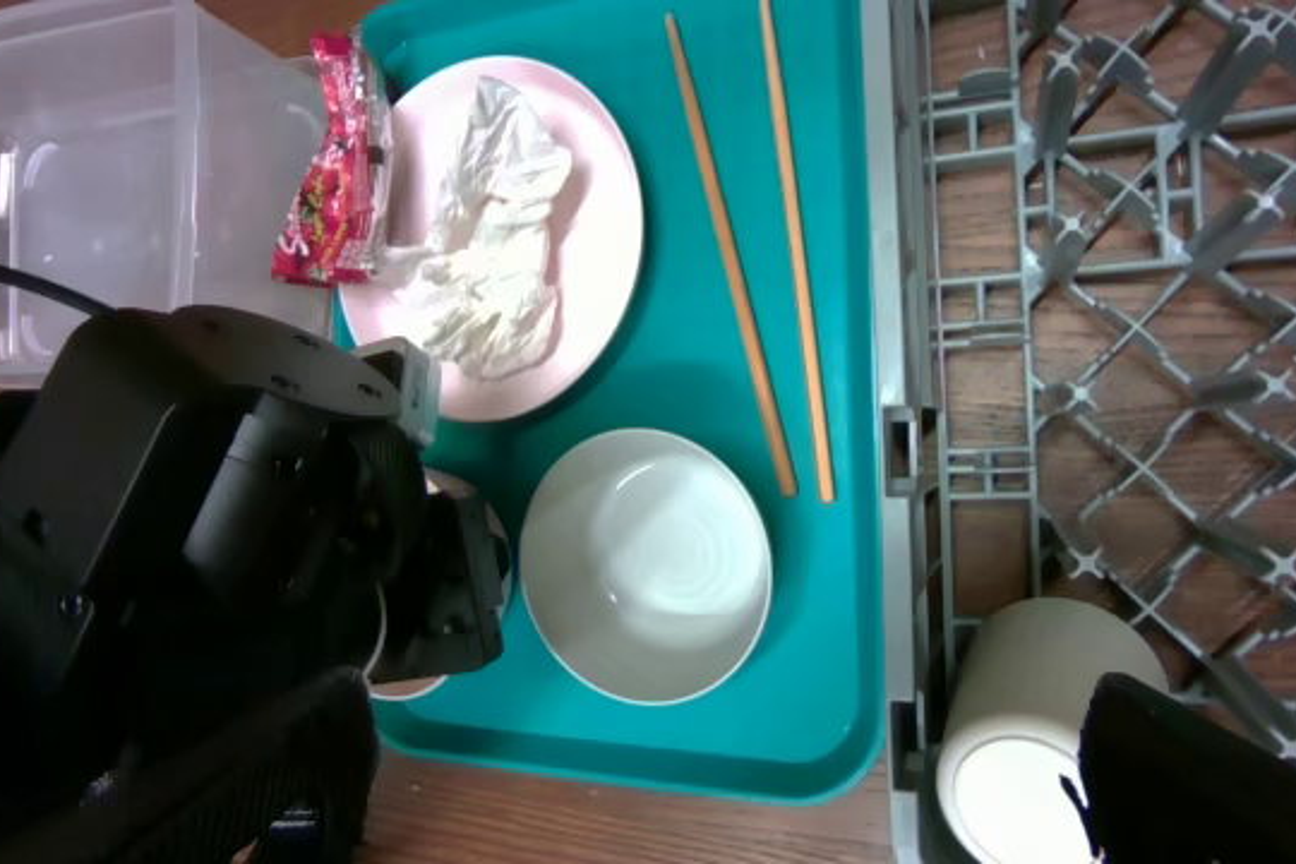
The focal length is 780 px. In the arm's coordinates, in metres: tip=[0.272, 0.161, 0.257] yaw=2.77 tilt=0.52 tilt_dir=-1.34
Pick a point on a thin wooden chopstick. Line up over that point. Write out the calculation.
Thin wooden chopstick: at (675, 44)
Going straight down, the gripper lands at: (885, 535)
Gap right in the image ≈ -0.111 m
Gap up in the image ≈ 0.220 m
Image right, in the arm's axes = (cos(yaw), sin(yaw)) = (cos(2.77), sin(2.77)) = (-0.932, 0.363)
Image up, in the arm's axes = (-sin(yaw), cos(yaw)) = (-0.363, -0.932)
Move = gap right * image right + gap up * image up = -0.111 * (-0.932, 0.363) + 0.220 * (-0.363, -0.932) = (0.024, -0.245) m
New position = tip + move = (0.272, 0.161) + (0.024, -0.245) = (0.296, -0.084) m
Length of the move = sqrt(0.024^2 + (-0.245)^2) = 0.246 m
Already lined up (within 0.02 m)? 0.246 >= 0.02, so no
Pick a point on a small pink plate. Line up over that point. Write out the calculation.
Small pink plate: at (596, 219)
Going straight down, the gripper lands at: (885, 535)
Gap right in the image ≈ -0.152 m
Gap up in the image ≈ 0.137 m
Image right, in the arm's axes = (cos(yaw), sin(yaw)) = (cos(2.77), sin(2.77)) = (-0.932, 0.363)
Image up, in the arm's axes = (-sin(yaw), cos(yaw)) = (-0.363, -0.932)
Move = gap right * image right + gap up * image up = -0.152 * (-0.932, 0.363) + 0.137 * (-0.363, -0.932) = (0.092, -0.183) m
New position = tip + move = (0.272, 0.161) + (0.092, -0.183) = (0.364, -0.022) m
Length of the move = sqrt(0.092^2 + (-0.183)^2) = 0.205 m
Already lined up (within 0.02 m)? 0.205 >= 0.02, so no
